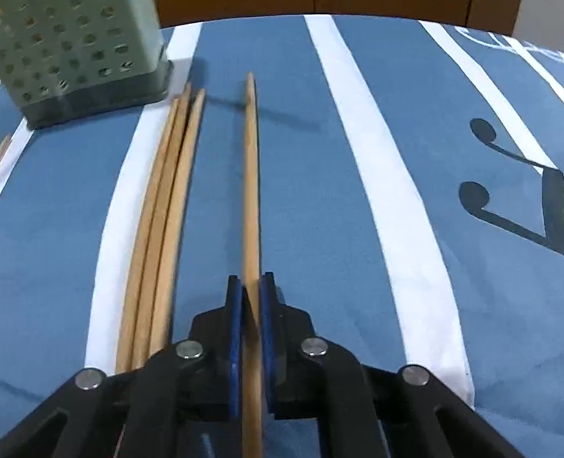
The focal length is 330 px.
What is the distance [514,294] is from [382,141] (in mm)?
114

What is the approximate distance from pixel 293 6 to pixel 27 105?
1.29m

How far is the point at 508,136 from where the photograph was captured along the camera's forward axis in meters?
0.19

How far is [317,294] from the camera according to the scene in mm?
135

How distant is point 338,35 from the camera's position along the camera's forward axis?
0.26 metres

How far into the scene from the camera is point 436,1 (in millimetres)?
1128

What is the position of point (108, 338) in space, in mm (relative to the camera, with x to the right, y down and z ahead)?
(-74, 49, 122)

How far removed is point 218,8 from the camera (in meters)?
1.09

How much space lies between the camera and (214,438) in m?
0.10

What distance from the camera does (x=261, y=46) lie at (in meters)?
0.25

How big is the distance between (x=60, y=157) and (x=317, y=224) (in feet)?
0.58

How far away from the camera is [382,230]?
0.15 m

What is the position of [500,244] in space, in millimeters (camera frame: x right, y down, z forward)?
(115, 10, 144)

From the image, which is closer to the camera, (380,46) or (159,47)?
(159,47)

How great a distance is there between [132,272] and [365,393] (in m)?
0.11

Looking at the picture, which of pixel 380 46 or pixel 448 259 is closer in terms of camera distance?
pixel 448 259

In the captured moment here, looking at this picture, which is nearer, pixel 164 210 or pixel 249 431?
pixel 249 431

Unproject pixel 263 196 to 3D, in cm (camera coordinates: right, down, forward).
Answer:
(-0.9, -1.6, 16.2)

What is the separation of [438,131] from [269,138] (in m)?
0.11

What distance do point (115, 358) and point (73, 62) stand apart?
7.44 inches

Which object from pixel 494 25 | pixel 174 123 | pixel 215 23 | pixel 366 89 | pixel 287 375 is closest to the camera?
pixel 287 375

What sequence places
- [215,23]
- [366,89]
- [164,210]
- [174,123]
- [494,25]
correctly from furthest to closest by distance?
[494,25]
[215,23]
[366,89]
[174,123]
[164,210]

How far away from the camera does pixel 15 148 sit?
19.3 centimetres
